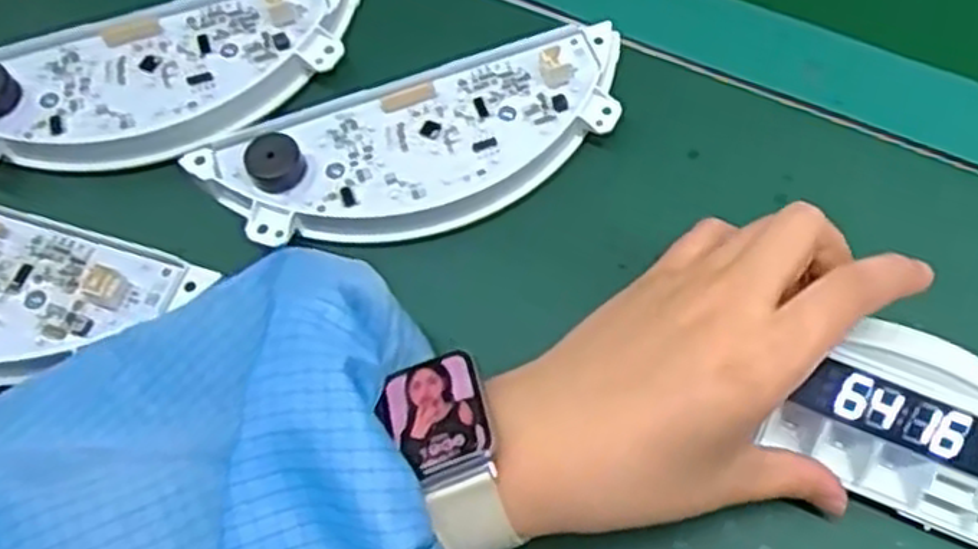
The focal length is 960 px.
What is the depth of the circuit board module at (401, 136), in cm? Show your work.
Opposite edges: (186, 173), (619, 33)
Physical size ≈ 18.5 cm
Size in the image = √((619 − 186)² + (173 − 33)²) = 455 px
Distance = focal length × physical size ÷ size in the image = 960 × 18.5 ÷ 455 = 39.0 cm
